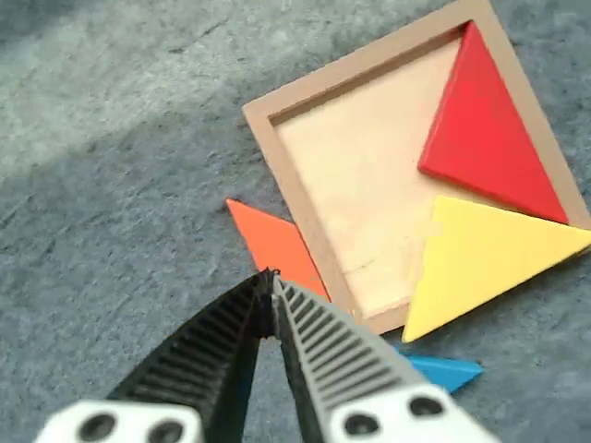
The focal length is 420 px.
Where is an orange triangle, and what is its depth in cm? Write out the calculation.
Location: (272, 242)
Edges: (252, 258), (300, 235)
Apparent size = sqrt((300 - 252)^2 + (258 - 235)^2) = 53 px
True size ≈ 2.5 cm
Distance from the camera = focal length * true size / apparent size = 420 * 2.5 / 53 = 19.8 cm
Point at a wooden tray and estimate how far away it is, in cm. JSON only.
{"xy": [369, 64], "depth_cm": 18.4}
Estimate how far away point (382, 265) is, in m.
0.194
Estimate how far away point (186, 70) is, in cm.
20.0
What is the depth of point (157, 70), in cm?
20.1
